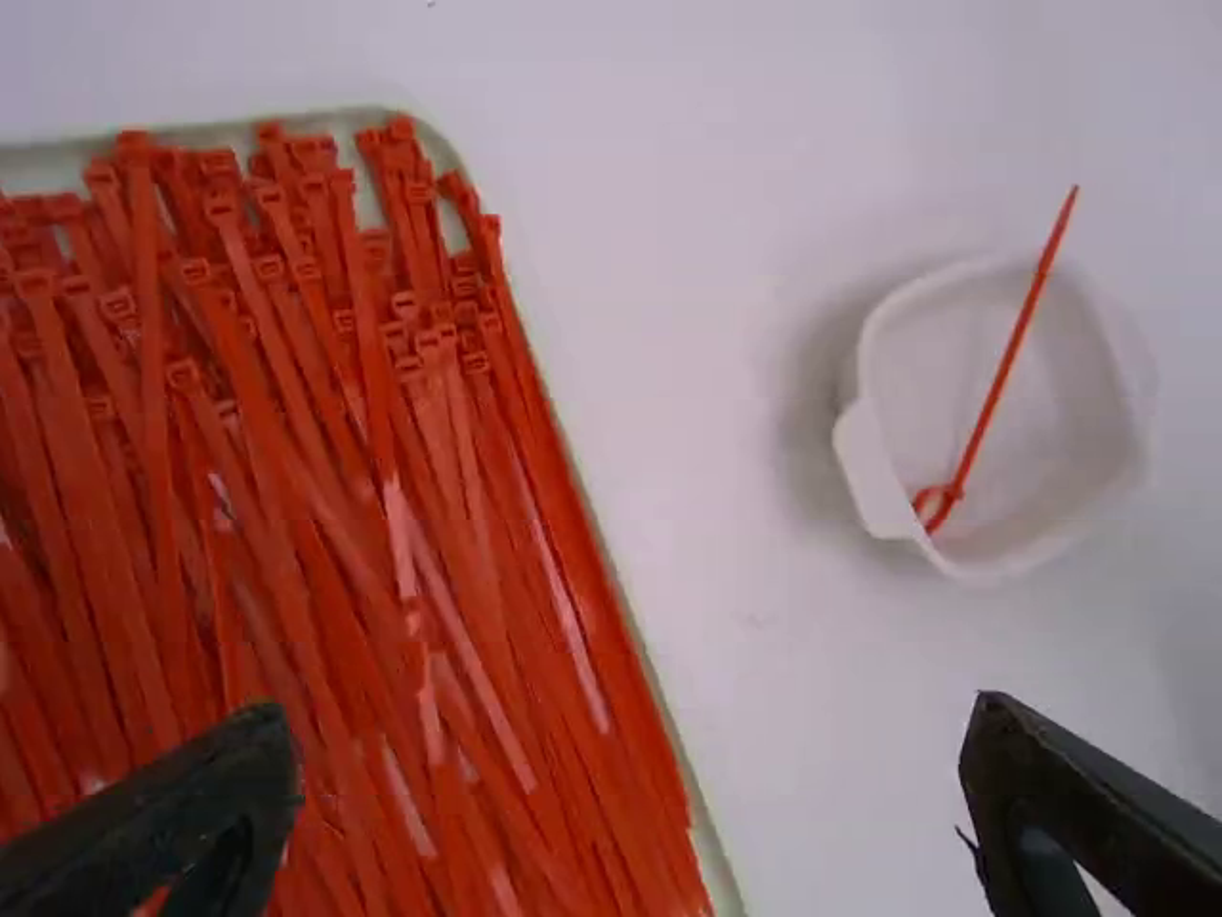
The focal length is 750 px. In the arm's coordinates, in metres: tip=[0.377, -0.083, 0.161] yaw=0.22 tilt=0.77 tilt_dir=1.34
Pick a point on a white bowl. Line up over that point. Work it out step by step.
White bowl: at (1062, 457)
Spot straight below the gripper: (429, 672)
Error right in the picture ≈ 0.349 m
Error up in the picture ≈ 0.108 m
Picture right, in the arm's axes = (cos(yaw), sin(yaw)) = (cos(0.22), sin(0.22)) = (0.976, 0.218)
Picture up, in the arm's axes = (-sin(yaw), cos(yaw)) = (-0.218, 0.976)
Move = error right * picture right + error up * picture up = 0.349 * (0.976, 0.218) + 0.108 * (-0.218, 0.976) = (0.317, 0.181) m
Goal = tip + move = (0.377, -0.083) + (0.317, 0.181) = (0.694, 0.098) m
Length of the move = sqrt(0.317^2 + 0.181^2) = 0.365 m
Already lined up (within 0.02 m)? 0.365 >= 0.02, so no
